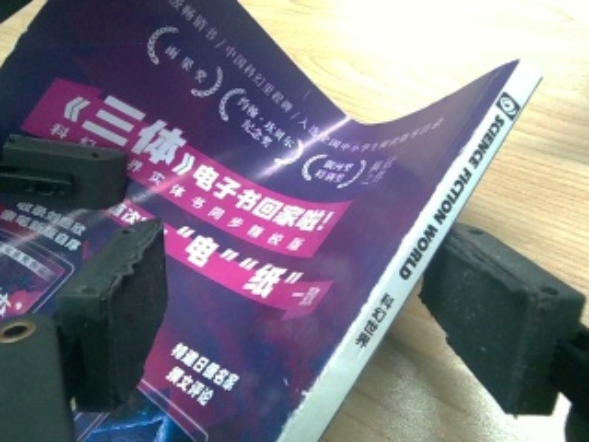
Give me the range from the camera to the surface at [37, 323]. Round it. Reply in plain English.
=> In camera coordinates, the surface at [37, 323] has a depth of 6 cm.
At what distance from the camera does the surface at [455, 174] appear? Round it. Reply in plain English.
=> The z-distance from the camera to the surface at [455, 174] is 8 cm.
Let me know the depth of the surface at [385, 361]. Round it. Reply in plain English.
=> Measured from the camera, the surface at [385, 361] is 12 cm away.
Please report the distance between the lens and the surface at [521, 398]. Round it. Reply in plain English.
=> The z-distance from the camera to the surface at [521, 398] is 7 cm.
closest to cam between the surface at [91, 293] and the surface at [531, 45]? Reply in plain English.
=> Measured from the camera, the closer of the surface at [91, 293] and the surface at [531, 45] is the surface at [91, 293].
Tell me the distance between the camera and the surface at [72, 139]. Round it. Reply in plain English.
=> The distance between the lens and the surface at [72, 139] is 14 cm.
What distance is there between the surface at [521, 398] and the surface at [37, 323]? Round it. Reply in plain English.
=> Taking depth into account, the surface at [521, 398] and the surface at [37, 323] are 8 cm apart.
